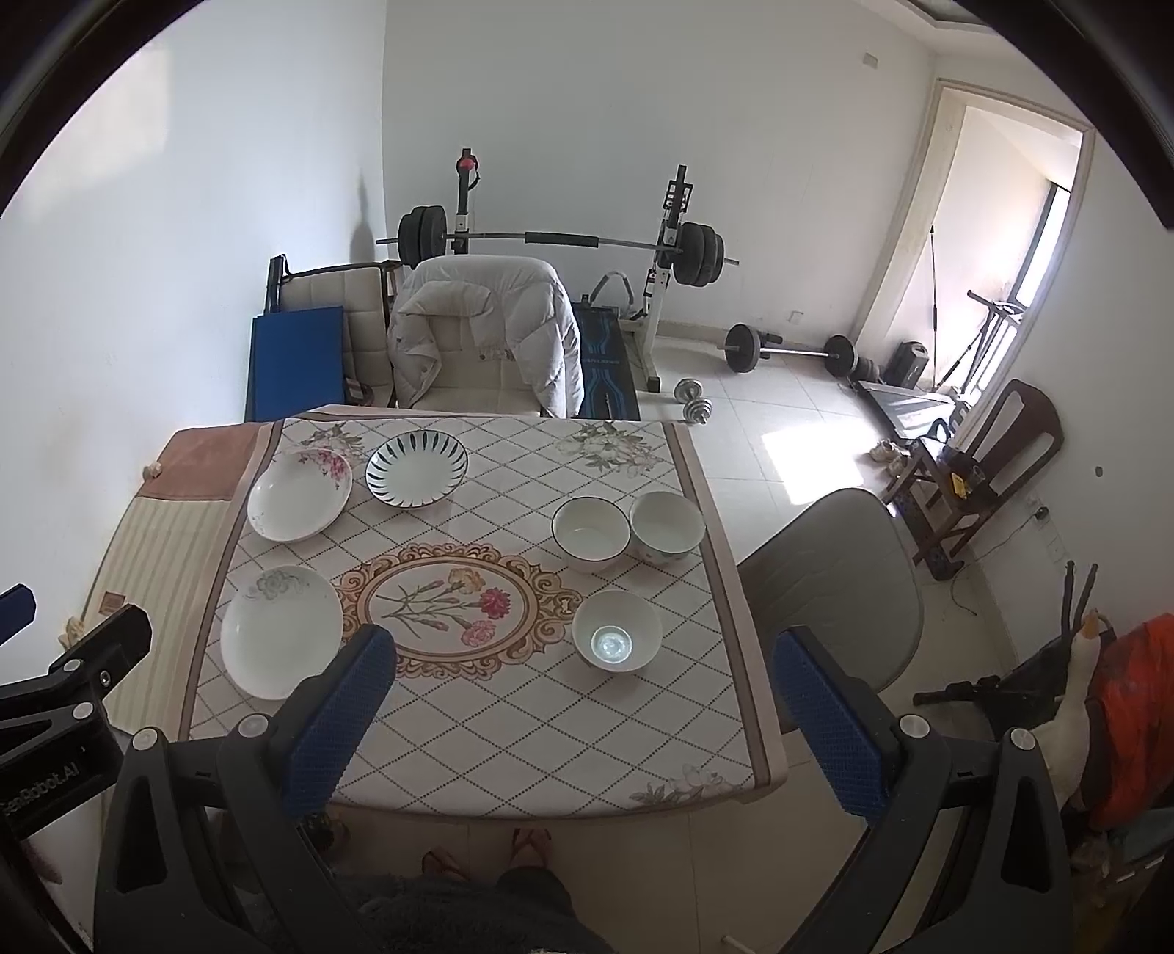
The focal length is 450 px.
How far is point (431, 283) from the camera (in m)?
1.15
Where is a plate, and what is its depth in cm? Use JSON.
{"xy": [417, 468], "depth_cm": 76.5}
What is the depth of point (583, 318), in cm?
224.3
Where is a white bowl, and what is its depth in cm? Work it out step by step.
Pixel: (625, 610)
Endpoints: (576, 610), (658, 651)
Size in pixels = sqrt((658 - 576)^2 + (651 - 610)^2) = 92 px
Physical size ≈ 11.9 cm
Depth = focal length * physical size / size in pixels = 450 * 11.9 / 92 = 58.2 cm
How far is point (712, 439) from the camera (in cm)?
203.4
